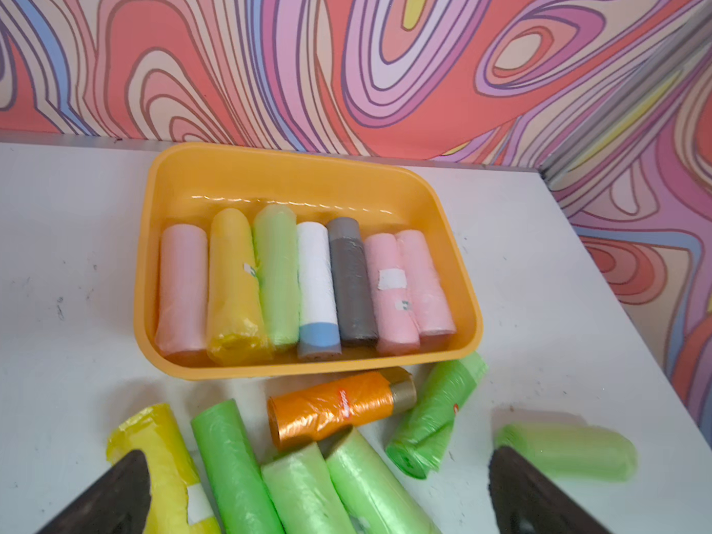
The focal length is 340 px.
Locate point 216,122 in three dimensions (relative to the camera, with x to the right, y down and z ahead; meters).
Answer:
(-0.199, -0.191, 0.471)

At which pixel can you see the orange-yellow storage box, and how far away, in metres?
(274, 181), 0.426 metres

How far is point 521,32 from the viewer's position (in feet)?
1.711

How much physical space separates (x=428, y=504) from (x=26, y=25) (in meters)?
0.608

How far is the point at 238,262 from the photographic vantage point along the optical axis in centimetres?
32.6

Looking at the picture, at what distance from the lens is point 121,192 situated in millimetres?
380

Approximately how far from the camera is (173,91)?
16.48 inches

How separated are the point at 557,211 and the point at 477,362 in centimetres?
42.9

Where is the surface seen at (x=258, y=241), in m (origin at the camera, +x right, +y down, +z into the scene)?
(-0.108, -0.026, 0.367)

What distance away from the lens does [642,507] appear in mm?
446

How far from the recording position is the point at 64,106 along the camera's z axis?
0.385 metres

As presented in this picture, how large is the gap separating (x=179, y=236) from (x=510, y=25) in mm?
511

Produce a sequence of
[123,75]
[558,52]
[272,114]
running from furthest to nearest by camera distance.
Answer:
[558,52] > [272,114] > [123,75]

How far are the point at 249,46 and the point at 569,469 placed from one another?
57.9 cm

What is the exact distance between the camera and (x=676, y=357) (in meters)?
0.624

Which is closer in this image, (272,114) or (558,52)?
(272,114)

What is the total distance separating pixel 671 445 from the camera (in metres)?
0.514

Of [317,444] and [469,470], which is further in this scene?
[469,470]
